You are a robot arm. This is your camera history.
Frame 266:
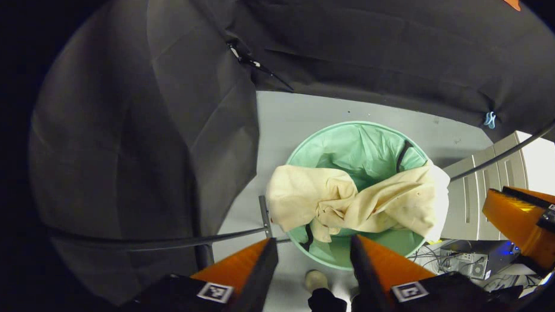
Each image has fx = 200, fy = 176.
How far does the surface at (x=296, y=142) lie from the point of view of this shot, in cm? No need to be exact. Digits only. 91
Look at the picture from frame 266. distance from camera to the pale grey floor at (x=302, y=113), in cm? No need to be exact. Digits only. 96
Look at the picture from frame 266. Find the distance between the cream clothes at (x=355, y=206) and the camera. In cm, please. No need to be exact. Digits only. 44
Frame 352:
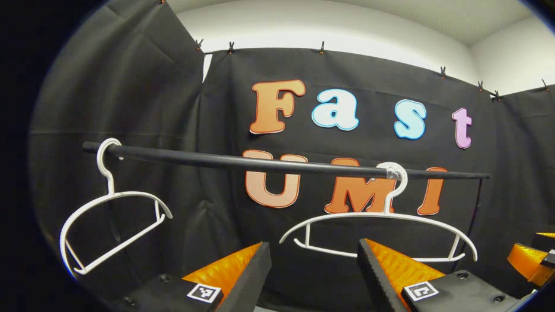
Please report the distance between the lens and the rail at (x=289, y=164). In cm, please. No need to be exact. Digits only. 25
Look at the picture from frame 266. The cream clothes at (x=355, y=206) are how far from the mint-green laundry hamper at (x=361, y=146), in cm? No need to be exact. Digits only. 18
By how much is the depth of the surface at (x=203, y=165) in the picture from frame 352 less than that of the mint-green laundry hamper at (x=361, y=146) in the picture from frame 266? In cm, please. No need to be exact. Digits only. 22
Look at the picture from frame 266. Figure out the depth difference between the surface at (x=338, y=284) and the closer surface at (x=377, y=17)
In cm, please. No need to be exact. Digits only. 21
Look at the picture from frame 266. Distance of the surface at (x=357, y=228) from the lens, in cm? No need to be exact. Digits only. 42
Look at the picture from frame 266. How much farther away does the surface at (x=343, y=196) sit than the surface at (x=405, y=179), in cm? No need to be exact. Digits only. 11
